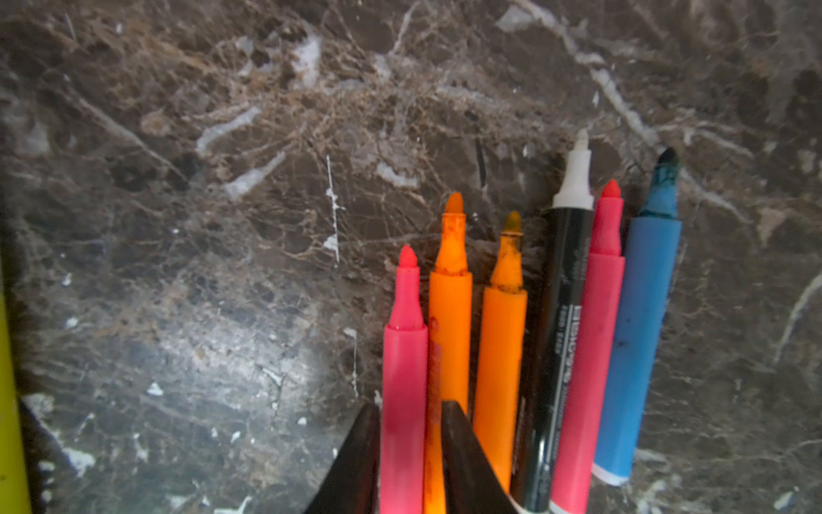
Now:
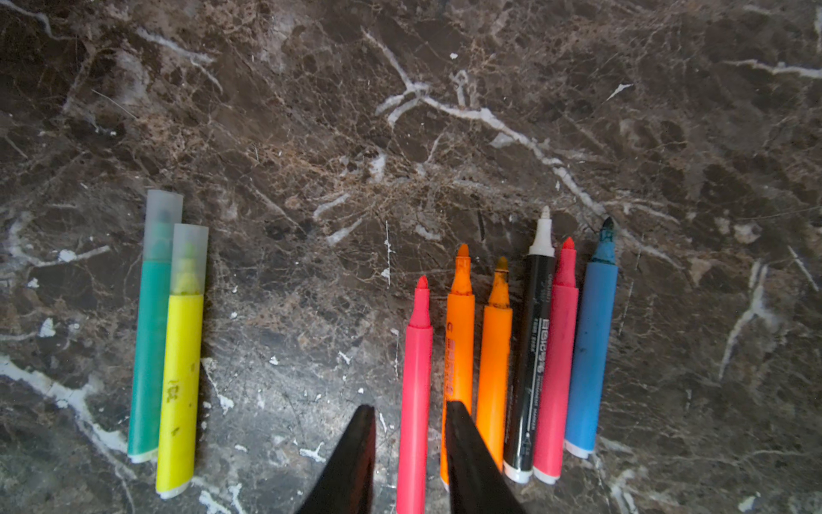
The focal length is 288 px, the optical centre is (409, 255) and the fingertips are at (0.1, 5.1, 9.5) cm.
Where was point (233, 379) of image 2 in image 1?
[88, 423]
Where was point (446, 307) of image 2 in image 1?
[428, 292]
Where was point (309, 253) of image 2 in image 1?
[196, 213]
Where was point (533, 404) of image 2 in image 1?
[556, 425]
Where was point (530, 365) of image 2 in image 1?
[553, 372]
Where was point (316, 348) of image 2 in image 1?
[224, 366]
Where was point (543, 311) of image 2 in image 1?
[575, 293]
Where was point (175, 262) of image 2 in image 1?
out of view
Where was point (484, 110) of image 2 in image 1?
out of view
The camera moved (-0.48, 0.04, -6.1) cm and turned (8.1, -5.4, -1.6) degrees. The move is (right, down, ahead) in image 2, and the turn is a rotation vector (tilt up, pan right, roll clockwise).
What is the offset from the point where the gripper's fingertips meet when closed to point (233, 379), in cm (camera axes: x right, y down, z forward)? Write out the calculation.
Same point in image 1: (88, 423)
Lens distortion: small
With the camera's turn undone = (88, 423) rotated by (-8.1, 5.4, 1.6) degrees = (113, 453)
Disparity in x = 113 - 233 = -120 px
Pixels from centre = 113 - 409 = -296 px
Depth = (focal length * move right - pixels from centre * move ahead) / disparity = (288 * (-0.48) - (-296) * (-6.1)) / (-120) = (-138.24 - 1805.6) / (-120) = -1943.84 / (-120) = 16.2 cm
Right of the camera ≈ -9.9 cm
Down from the camera ≈ 6.5 cm
Offset = (right, down, depth) - fingertips = (-9.9, 6.5, 16.2) - (0.1, 5.1, 9.5) = (-10.0, 1.4, 6.7) cm
Between the fingers? no
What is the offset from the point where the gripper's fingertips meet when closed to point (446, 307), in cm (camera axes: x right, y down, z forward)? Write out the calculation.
Same point in image 1: (428, 292)
Lens distortion: small
With the camera's turn undone = (428, 292) rotated by (-8.1, 5.4, 1.6) degrees = (455, 336)
Disparity in y = 336 - 307 = 29 px
Pixels from centre = 336 - 255 = 81 px
Depth = (focal length * move down - pixels from centre * move ahead) / disparity = (288 * 0.04 - 81 * (-6.1)) / 29 = (11.52 - (-494.1)) / 29 = 505.62 / 29 = 17.4 cm
Right of the camera ≈ 2.3 cm
Down from the camera ≈ 2.9 cm
Offset = (right, down, depth) - fingertips = (2.3, 2.9, 17.4) - (0.1, 5.1, 9.5) = (2.2, -2.2, 7.9) cm
Between the fingers? no
